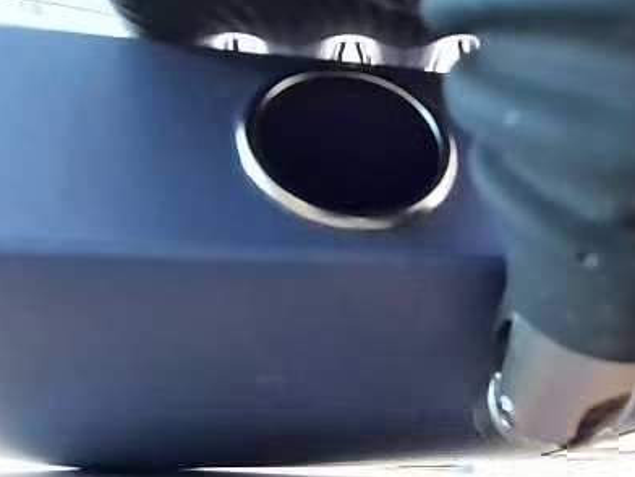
Given point (201, 341) and point (222, 468), return the one closer to the camera. Point (201, 341)
Given the folder at pixel (83, 214) and point (191, 438), return the one closer to the camera. The folder at pixel (83, 214)
How far does point (480, 271) lie from the point of view of this shot? No need to be exact. Spell it out. Seven centimetres
Find the real distance, not the image one, between point (596, 339) and the folder at pixel (83, 214). No need to be exact. Spell it out. Seven centimetres
Estimate how far point (201, 341) lies from point (480, 271) in the physical scene. No need to be exact. Spell it out. Five centimetres
Where along the depth axis is point (234, 104), counting from the camera? No need to be exact. Spell it out. Eight centimetres
